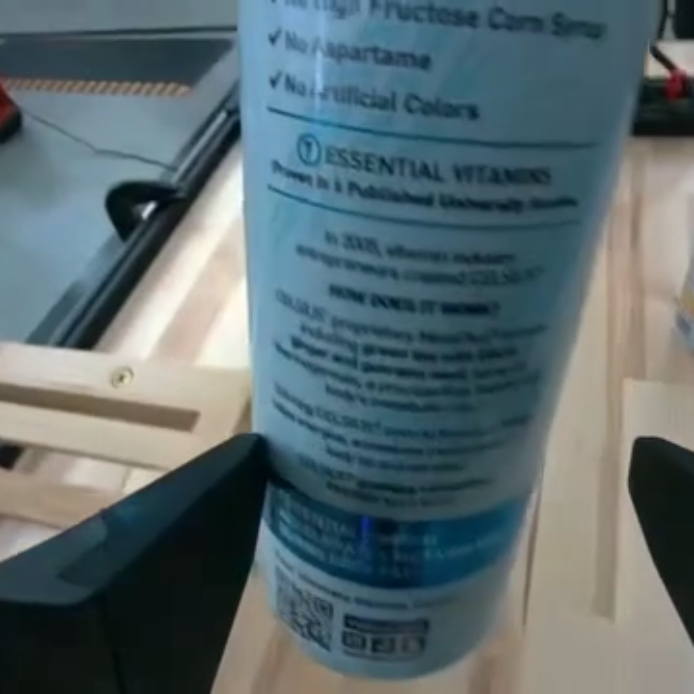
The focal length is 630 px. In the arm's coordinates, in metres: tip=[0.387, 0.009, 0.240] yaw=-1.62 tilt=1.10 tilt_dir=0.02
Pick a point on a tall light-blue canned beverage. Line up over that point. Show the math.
Tall light-blue canned beverage: at (434, 290)
Going straight down, the gripper lands at: (450, 461)
Offset right in the picture ~ 0.001 m
Offset up in the picture ~ -0.001 m
Picture right, in the arm's axes = (cos(yaw), sin(yaw)) = (cos(-1.62), sin(-1.62)) = (-0.049, -0.999)
Picture up, in the arm's axes = (-sin(yaw), cos(yaw)) = (0.999, -0.049)
Move = offset right * picture right + offset up * picture up = 0.001 * (-0.049, -0.999) + (-0.001) * (0.999, -0.049) = (-0.001, -0.001) m
Target = tip + move = (0.387, 0.009) + (-0.001, -0.001) = (0.386, 0.008) m
Length of the move = sqrt((-0.001)**2 + (-0.001)**2) = 0.001 m
Lined up already (within 0.02 m)? 0.001 < 0.02, so yes
